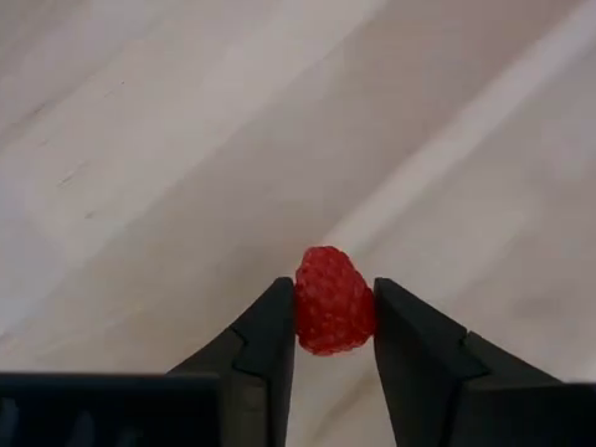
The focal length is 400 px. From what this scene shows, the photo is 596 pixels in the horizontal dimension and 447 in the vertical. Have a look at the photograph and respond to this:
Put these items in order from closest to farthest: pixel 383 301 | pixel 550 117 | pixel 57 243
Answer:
pixel 383 301 < pixel 57 243 < pixel 550 117

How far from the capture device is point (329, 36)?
13.2cm

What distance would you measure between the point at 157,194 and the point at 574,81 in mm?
146

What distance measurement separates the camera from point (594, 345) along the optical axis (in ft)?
0.443

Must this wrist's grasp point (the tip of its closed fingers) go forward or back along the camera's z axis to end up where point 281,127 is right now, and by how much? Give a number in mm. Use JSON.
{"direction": "forward", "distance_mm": 19}

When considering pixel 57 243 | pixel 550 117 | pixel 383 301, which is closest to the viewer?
pixel 383 301

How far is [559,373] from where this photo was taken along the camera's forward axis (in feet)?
0.436

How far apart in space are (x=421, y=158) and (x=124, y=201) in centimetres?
9.5

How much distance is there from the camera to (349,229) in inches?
5.07

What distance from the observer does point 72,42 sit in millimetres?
123

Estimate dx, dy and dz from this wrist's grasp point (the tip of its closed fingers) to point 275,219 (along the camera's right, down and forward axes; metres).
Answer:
(-0.014, -0.022, 0.017)

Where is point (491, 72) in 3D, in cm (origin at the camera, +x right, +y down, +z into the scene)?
(6.5, -5.1, 13.8)

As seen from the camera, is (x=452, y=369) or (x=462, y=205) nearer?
(x=452, y=369)

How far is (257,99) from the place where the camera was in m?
0.128

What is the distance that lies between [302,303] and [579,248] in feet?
0.334

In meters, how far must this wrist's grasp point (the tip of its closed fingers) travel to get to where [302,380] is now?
0.032

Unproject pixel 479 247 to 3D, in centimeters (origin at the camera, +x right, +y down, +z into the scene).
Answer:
(5.9, 0.8, 13.3)

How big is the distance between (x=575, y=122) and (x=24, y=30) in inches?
7.20

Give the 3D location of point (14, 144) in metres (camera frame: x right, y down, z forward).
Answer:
(-0.086, -0.024, 0.119)

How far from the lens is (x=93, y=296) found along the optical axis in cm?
11.9

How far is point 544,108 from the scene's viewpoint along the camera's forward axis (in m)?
0.139

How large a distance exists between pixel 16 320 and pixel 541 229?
16.8cm

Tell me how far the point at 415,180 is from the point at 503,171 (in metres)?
0.031

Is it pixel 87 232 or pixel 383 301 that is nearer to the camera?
pixel 383 301

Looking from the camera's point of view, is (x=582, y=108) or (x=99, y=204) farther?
(x=582, y=108)

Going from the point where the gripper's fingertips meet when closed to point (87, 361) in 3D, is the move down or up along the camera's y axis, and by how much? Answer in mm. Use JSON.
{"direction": "down", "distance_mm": 21}

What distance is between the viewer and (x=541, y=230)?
136mm
